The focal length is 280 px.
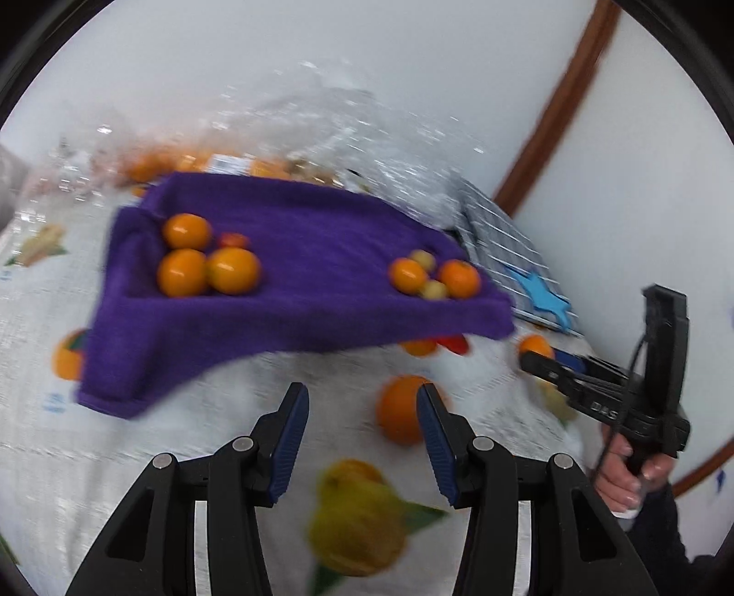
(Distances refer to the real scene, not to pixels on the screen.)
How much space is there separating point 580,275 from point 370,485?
2.100 feet

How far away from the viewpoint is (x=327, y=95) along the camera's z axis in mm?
337

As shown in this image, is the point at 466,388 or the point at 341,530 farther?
the point at 466,388

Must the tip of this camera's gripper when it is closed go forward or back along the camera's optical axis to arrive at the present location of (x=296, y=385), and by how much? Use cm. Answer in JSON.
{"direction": "back", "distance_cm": 2.1}

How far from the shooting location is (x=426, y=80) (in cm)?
36.9

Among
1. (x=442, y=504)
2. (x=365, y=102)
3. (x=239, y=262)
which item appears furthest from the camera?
(x=365, y=102)

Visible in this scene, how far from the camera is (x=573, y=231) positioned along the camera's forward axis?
0.50 metres

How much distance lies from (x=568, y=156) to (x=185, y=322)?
790mm

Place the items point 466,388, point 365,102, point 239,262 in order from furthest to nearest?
point 365,102
point 466,388
point 239,262

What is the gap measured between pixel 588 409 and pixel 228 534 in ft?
0.68

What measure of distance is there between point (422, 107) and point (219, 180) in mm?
401

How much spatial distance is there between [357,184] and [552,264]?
50.6 cm

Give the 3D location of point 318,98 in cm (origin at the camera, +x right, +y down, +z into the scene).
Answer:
(-6.8, -33.7, 33.4)

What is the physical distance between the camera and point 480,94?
410mm

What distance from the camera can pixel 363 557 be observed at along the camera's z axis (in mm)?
93

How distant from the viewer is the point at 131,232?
0.434 ft

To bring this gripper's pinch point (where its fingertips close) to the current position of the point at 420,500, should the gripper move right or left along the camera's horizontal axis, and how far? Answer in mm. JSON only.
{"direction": "right", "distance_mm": 31}

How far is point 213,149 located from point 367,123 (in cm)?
22.6

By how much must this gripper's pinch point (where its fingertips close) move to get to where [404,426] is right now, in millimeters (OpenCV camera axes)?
(23, 23, 10)

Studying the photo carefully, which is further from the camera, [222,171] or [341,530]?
[222,171]

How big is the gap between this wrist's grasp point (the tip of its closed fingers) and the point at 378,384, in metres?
0.05

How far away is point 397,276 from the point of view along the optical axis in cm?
25.0

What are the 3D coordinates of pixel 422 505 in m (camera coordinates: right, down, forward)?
(0.032, 0.100, 0.124)

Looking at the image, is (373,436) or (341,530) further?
(373,436)

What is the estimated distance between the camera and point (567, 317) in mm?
366

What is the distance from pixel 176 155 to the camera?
27.5 centimetres

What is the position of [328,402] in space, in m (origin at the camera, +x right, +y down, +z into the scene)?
(-0.019, 0.048, 0.155)
